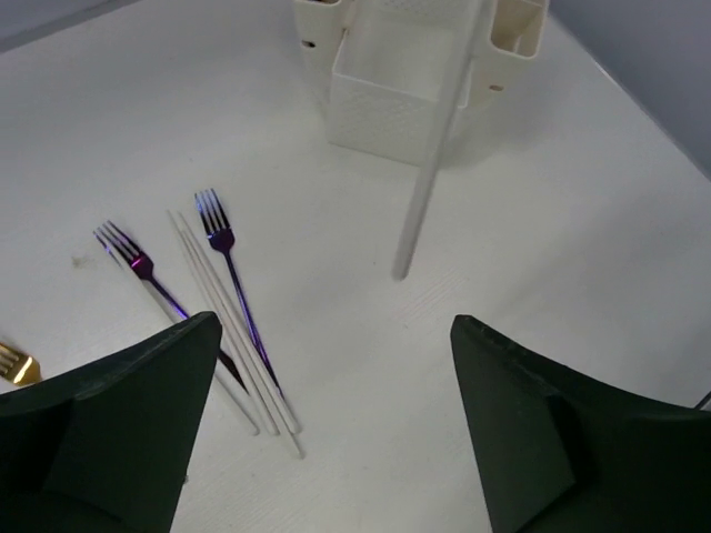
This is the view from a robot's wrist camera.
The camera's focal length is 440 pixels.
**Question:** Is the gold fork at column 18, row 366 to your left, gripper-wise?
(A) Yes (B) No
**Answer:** (A) Yes

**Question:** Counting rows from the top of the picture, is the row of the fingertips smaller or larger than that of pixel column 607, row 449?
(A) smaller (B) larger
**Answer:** (A) smaller

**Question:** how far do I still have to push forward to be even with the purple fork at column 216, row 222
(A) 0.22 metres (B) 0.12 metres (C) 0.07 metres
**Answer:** (A) 0.22 metres

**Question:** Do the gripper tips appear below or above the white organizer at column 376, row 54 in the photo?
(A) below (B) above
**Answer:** (A) below

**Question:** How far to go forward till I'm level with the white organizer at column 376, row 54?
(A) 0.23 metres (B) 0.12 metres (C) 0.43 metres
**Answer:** (C) 0.43 metres

